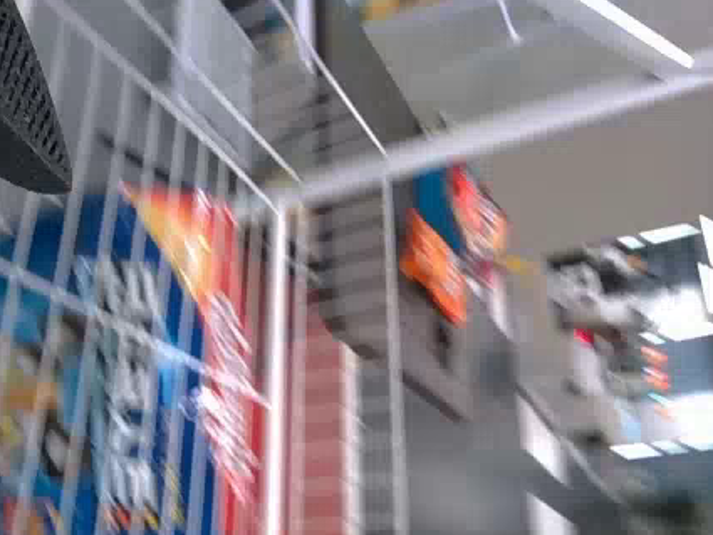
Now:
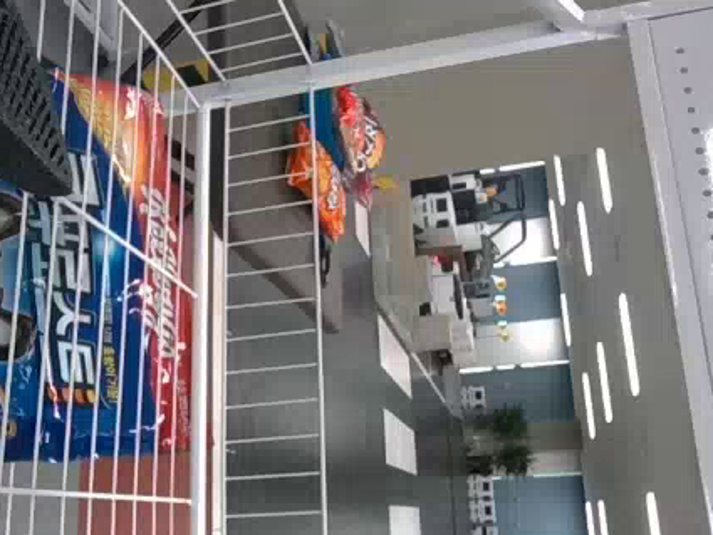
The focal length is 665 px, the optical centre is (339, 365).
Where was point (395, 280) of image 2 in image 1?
[534, 361]
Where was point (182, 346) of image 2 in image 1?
[254, 457]
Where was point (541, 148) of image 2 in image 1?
[680, 212]
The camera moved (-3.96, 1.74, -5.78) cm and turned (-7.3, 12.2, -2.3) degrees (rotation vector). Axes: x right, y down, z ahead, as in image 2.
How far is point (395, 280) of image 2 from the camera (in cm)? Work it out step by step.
Match in image 1: (534, 361)
Lens distortion: small
Without the rotation = (534, 361) rotated by (7.3, -12.2, 2.3) degrees = (390, 282)
Parallax in x = 390 - 395 = -5 px, too small to triangulate
Estimated depth: about 619.9 cm
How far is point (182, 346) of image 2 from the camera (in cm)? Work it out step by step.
Match in image 1: (254, 457)
Lens distortion: small
Without the rotation = (254, 457) rotated by (7.3, -12.2, 2.3) degrees = (103, 367)
Parallax in x = 103 - 182 = -79 px
Pixels from centre = 103 - 339 = -236 px
Depth = (focal length * move right - pixels from centre * move ahead) / parallax = (665 * (-3.96) - (-236) * (-5.78)) / (-79) = (-2633.4 - 1364.08) / (-79) = -3997.48 / (-79) = 50.6 cm
